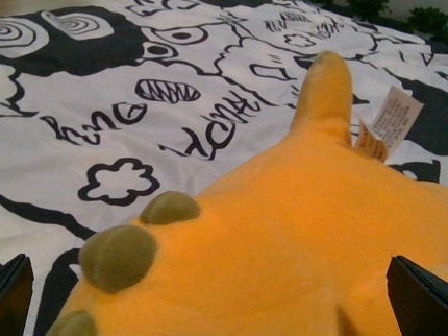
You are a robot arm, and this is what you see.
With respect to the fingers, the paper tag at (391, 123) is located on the right.
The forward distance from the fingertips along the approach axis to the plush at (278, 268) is 0.026 m.
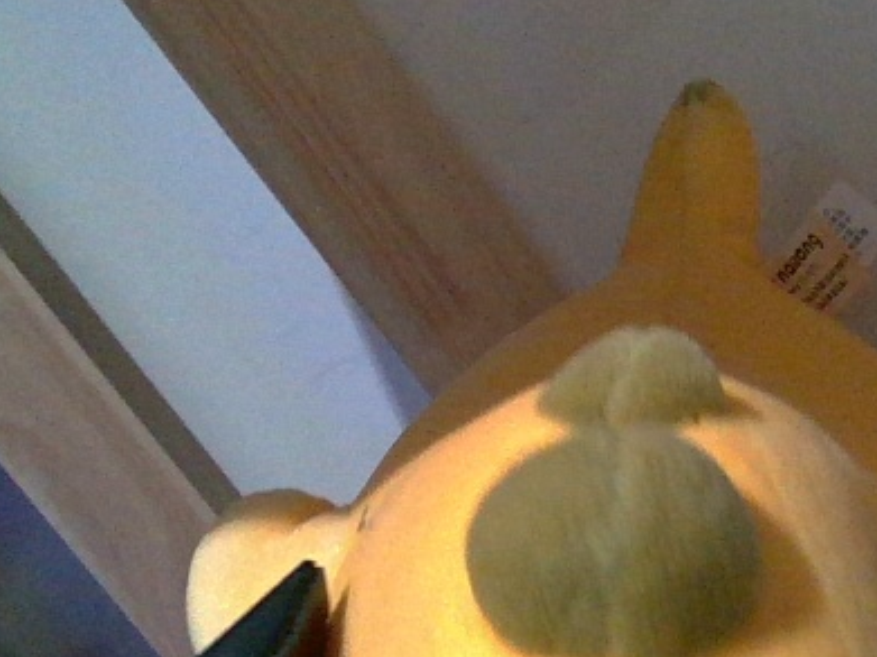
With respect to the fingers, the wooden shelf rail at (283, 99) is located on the left.
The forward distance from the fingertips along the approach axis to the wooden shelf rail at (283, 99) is 0.210 m.
